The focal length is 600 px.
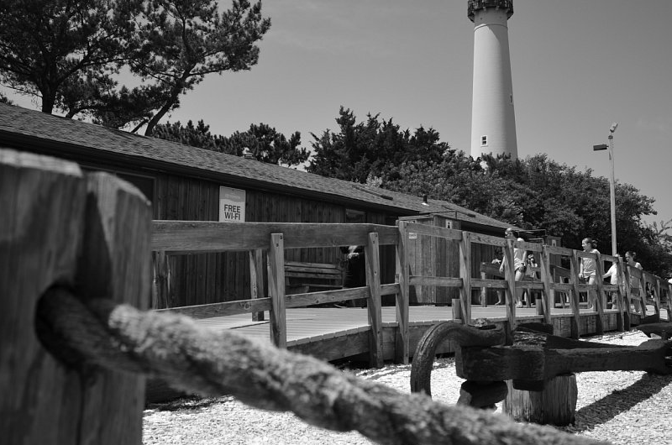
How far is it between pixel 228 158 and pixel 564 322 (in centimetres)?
913

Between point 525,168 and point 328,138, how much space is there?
48.1ft

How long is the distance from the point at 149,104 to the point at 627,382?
20.4 meters

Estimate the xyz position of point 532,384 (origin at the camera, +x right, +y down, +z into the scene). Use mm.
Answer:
(1172, 963, 3549)

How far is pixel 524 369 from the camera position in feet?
11.1

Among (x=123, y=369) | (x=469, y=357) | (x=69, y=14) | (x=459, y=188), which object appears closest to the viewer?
(x=123, y=369)

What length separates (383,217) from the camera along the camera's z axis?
17.8m

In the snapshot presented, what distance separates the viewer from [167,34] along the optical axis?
877 inches

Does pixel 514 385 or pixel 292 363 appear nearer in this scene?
pixel 292 363

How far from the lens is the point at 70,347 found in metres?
0.83

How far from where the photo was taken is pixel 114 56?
2199 centimetres

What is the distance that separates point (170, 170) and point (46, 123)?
2.48 metres

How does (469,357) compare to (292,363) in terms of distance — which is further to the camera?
(469,357)

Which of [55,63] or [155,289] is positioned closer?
[155,289]

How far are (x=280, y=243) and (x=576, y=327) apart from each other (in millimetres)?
7697

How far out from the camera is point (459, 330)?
3131mm

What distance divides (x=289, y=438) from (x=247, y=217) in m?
9.78

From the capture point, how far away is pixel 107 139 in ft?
38.1

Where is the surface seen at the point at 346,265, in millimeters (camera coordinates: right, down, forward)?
(226, 935, 12858)

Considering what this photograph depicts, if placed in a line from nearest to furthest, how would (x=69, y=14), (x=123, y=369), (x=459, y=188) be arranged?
(x=123, y=369) → (x=69, y=14) → (x=459, y=188)

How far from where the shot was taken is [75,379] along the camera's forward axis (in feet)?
2.82

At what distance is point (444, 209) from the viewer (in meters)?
22.5

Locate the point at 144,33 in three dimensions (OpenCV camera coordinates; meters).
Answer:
(-7.12, -7.06, 22.17)
